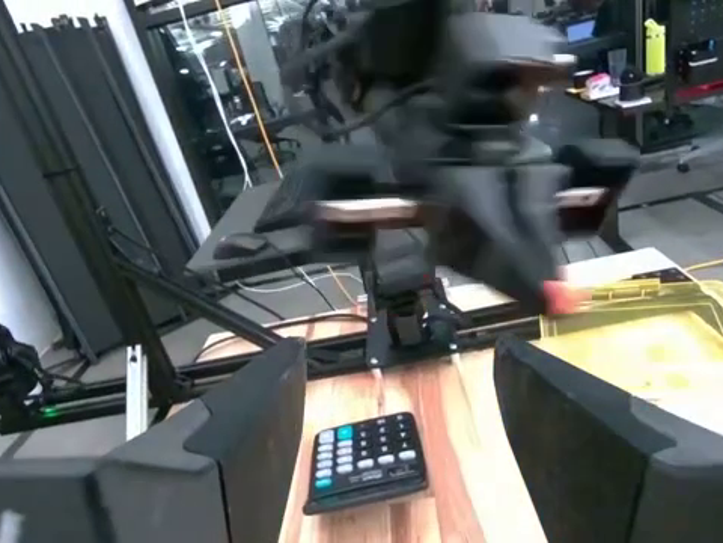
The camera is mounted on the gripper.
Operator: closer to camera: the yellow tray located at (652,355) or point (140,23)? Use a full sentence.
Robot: From the camera's viewpoint, the closer of the yellow tray located at (652,355) and point (140,23) is the yellow tray located at (652,355).
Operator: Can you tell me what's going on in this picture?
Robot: A robot gripper's view of a wooden work surface shows a calculator, a yellow tray and a blurry dark robot arm, with an office or lab space behind.
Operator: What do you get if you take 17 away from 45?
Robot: Taking 17 away from 45 leaves 28.
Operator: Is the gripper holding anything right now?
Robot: No, nothing
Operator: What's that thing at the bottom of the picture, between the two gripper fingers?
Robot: A calculator
